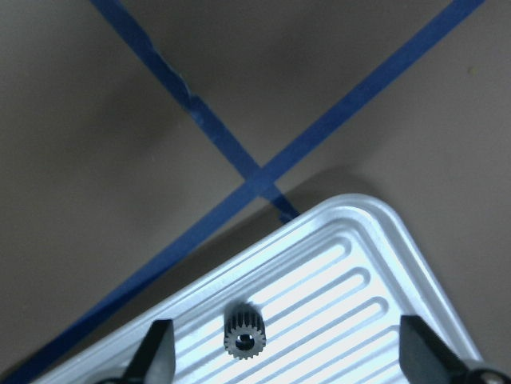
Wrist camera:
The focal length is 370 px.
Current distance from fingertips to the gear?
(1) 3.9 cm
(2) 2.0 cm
(1)
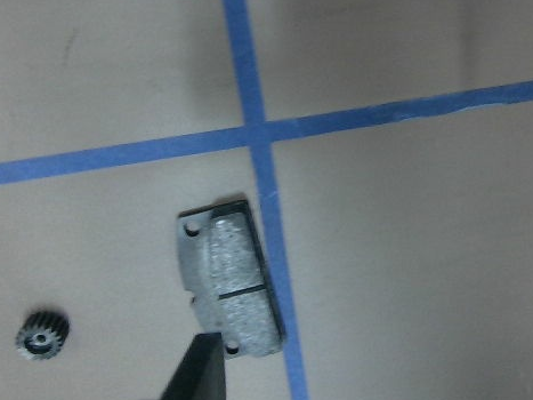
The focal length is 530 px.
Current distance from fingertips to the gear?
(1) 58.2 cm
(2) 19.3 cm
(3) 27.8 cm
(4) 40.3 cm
(2)
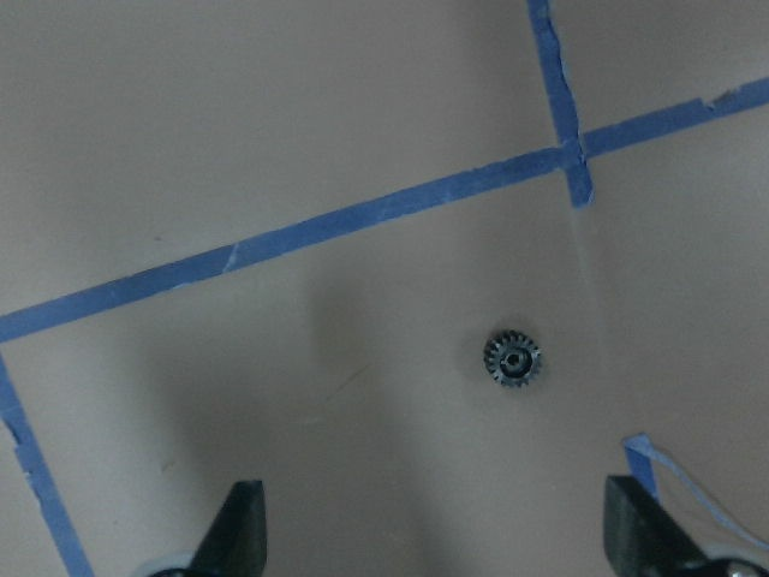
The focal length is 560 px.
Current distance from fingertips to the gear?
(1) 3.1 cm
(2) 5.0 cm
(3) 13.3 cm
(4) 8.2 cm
(4)
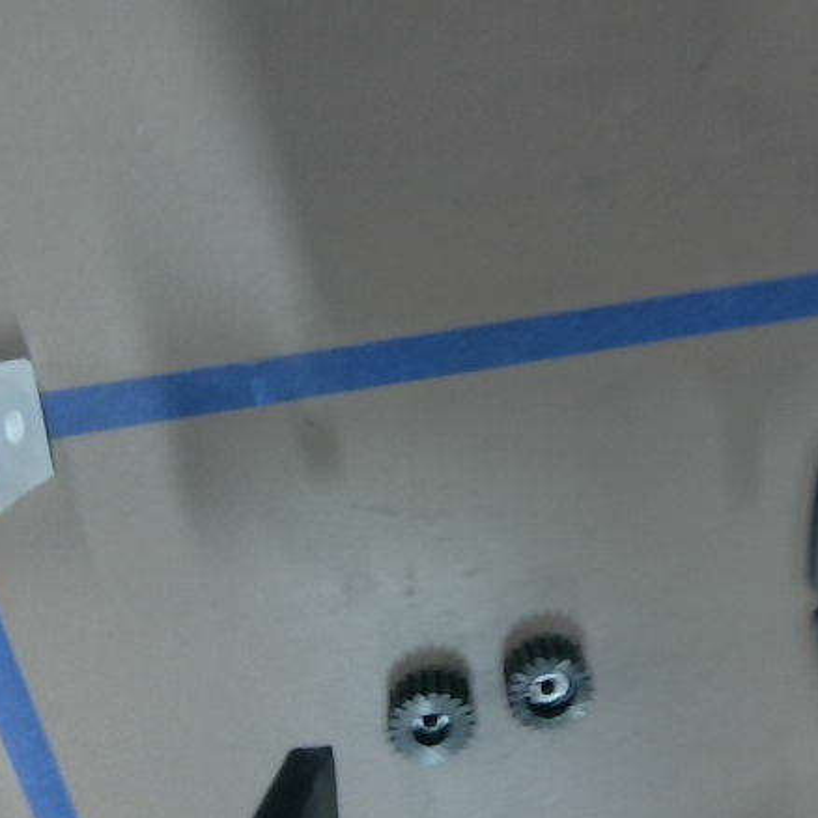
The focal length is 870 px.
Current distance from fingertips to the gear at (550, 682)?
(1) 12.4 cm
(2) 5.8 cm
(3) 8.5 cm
(2)
